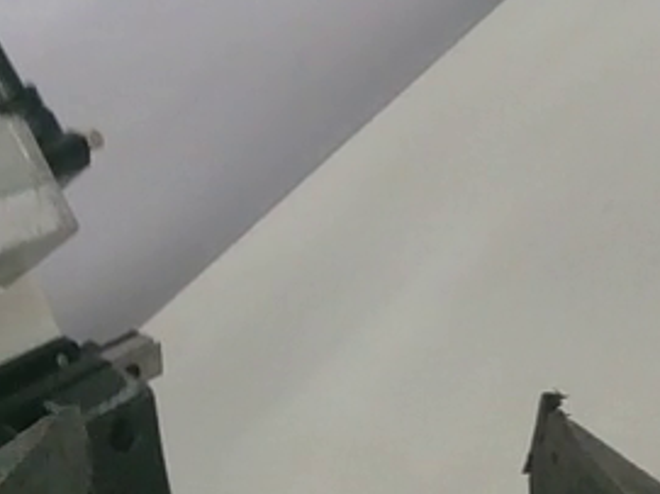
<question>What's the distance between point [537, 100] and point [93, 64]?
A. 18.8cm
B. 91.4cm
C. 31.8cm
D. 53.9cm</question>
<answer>C. 31.8cm</answer>
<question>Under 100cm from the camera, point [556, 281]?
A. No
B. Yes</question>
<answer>B. Yes</answer>
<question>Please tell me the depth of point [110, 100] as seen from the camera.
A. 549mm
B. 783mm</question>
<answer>B. 783mm</answer>
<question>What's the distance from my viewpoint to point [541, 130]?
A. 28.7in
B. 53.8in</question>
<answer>A. 28.7in</answer>
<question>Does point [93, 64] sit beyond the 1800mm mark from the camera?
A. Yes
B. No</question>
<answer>B. No</answer>
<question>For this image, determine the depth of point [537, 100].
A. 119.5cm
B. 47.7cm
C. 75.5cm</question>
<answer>C. 75.5cm</answer>
